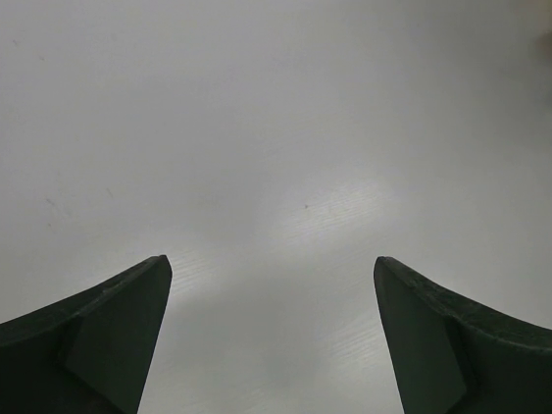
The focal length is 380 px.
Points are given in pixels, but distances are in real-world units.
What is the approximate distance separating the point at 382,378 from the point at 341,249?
5.82 inches

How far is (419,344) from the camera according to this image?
9.9cm

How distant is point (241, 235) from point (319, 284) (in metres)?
0.101

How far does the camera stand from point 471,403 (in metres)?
0.072

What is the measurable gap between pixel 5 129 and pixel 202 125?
196 mm

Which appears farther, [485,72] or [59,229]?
[485,72]

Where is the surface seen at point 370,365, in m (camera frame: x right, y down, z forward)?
(0.103, 0.174, 0.410)

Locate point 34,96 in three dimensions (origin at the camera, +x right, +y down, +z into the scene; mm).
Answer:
(-251, -115, 406)

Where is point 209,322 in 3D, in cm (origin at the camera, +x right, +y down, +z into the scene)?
(-6.8, 11.8, 38.9)

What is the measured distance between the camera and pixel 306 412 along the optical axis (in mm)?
387

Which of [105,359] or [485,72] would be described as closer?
[105,359]

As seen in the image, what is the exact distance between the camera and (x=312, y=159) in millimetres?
452

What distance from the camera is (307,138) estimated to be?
45.7cm

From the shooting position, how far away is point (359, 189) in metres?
0.455

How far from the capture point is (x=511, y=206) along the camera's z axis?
19.41 inches

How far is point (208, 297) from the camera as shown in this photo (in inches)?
15.53

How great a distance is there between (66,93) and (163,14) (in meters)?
0.145

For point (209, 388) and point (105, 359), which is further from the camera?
point (209, 388)

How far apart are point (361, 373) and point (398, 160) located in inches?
10.03

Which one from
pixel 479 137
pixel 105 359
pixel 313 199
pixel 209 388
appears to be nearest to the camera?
pixel 105 359

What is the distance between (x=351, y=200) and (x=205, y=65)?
232 mm

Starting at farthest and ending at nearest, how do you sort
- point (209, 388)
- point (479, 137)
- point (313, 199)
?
point (479, 137)
point (313, 199)
point (209, 388)

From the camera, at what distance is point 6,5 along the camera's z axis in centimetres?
42.2
